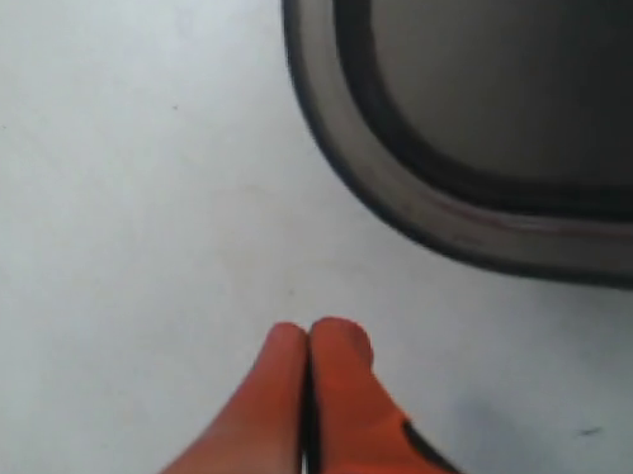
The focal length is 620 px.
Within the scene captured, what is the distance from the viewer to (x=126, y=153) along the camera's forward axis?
0.187 metres

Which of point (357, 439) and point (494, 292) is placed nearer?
point (357, 439)

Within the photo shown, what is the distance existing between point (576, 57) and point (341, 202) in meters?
0.065

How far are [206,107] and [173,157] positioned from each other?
0.018 meters

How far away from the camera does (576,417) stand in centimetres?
14.5

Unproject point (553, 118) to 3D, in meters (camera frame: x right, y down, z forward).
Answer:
(0.054, -0.027, 0.143)

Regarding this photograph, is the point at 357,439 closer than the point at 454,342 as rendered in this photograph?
Yes

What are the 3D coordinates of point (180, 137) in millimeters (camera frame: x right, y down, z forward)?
(-39, -29, 180)

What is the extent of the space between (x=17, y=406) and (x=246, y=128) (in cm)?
11.9

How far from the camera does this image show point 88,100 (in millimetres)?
191

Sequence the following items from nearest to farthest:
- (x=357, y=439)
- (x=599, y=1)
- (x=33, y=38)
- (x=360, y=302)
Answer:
(x=357, y=439)
(x=599, y=1)
(x=360, y=302)
(x=33, y=38)

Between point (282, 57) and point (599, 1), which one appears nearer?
point (599, 1)

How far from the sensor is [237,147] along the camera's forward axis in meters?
0.174

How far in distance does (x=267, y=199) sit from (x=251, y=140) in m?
0.017

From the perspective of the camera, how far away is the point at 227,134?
174 millimetres

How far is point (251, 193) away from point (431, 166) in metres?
0.050

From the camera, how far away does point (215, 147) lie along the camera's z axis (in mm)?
176

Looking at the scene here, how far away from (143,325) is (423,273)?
0.085m

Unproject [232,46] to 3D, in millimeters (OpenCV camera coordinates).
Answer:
(-23, -53, 172)

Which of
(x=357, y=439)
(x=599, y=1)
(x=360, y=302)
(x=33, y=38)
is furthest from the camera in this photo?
(x=33, y=38)

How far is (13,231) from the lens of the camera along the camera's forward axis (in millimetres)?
204

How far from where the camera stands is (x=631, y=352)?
140mm

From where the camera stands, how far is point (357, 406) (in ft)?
0.285
